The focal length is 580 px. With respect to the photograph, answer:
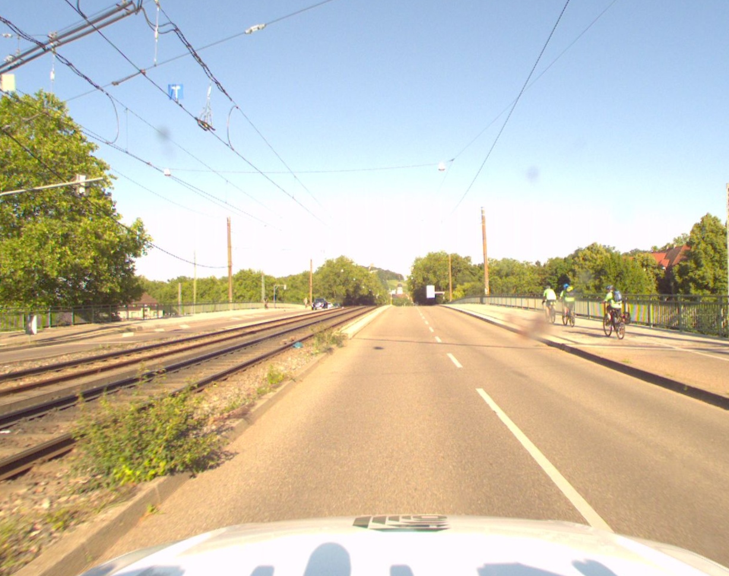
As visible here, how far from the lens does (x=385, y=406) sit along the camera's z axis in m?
8.23

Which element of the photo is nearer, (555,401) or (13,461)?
(13,461)

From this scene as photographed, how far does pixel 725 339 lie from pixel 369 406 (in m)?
11.6

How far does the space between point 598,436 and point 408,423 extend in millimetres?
2195

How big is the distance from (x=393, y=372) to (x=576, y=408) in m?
4.69

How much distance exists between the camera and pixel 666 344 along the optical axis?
1450cm

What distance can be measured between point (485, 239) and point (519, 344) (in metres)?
51.1

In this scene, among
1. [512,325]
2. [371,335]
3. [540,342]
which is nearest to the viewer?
[540,342]

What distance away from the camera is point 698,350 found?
42.7 ft

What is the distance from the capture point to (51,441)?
5.93 m

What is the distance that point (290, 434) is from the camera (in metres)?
6.63

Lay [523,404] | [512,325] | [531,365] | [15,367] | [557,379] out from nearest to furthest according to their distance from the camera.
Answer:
[523,404] → [557,379] → [531,365] → [15,367] → [512,325]

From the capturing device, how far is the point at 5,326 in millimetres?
33197

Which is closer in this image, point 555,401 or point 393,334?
point 555,401

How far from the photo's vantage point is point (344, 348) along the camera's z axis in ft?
57.9

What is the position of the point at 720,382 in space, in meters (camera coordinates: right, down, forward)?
(5.63, 1.48, 8.77)

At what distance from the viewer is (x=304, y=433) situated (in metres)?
6.75

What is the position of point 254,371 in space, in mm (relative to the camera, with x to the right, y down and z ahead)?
(-2284, 1745, 12241)

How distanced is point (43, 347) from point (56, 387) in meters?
14.1

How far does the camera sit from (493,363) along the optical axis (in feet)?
42.6

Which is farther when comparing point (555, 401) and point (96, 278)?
point (96, 278)

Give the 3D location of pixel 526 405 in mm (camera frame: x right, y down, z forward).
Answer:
(2325, 1653, 8054)

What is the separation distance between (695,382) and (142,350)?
49.1 ft
